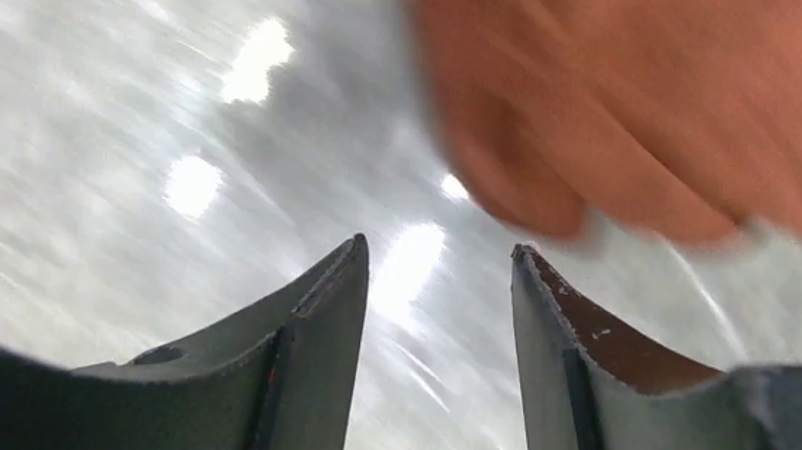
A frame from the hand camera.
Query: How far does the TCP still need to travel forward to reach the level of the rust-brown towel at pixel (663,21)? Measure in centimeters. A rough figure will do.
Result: 13
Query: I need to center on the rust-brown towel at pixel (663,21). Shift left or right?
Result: right
